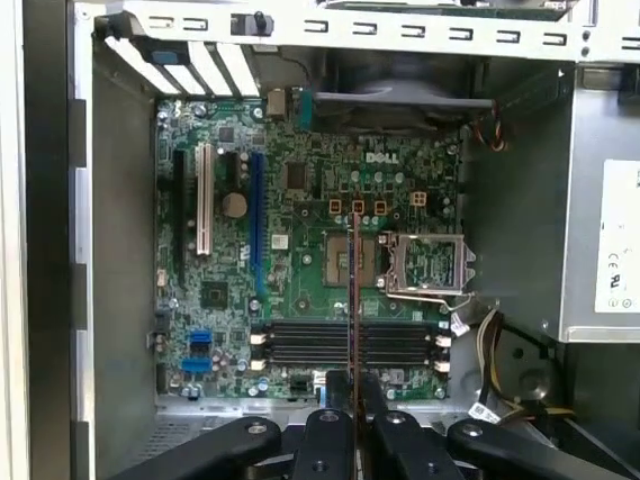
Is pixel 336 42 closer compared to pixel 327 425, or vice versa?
pixel 327 425

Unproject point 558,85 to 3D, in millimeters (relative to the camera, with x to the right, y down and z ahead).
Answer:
(125, -81, 233)

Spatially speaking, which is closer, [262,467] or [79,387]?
[262,467]

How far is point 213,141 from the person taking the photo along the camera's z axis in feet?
1.175

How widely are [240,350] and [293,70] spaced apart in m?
0.222

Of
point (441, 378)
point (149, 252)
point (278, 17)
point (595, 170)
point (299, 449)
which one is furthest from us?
point (441, 378)

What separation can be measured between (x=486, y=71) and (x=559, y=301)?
0.124 meters

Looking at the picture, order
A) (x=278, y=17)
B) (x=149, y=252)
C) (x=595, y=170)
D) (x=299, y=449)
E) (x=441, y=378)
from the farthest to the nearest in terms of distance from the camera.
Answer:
(x=441, y=378), (x=149, y=252), (x=595, y=170), (x=278, y=17), (x=299, y=449)

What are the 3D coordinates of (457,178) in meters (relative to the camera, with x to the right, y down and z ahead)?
(0.113, -0.051, 0.366)

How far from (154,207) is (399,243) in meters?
0.202

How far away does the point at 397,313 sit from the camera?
0.370 meters

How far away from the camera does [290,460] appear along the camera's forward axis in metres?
0.103

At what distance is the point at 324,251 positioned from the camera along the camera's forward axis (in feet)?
1.192

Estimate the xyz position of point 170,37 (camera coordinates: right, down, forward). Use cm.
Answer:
(-6.7, -9.0, 19.9)

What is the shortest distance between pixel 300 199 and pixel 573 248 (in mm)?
203

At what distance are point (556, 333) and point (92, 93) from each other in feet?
0.855

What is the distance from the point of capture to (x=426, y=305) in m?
0.370

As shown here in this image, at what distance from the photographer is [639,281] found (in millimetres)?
228

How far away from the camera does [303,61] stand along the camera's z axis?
8.81 inches

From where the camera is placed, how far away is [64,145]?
7.97 inches

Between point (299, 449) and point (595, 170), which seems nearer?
point (299, 449)

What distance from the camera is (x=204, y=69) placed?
0.290 metres

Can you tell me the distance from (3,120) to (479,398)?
45.7cm
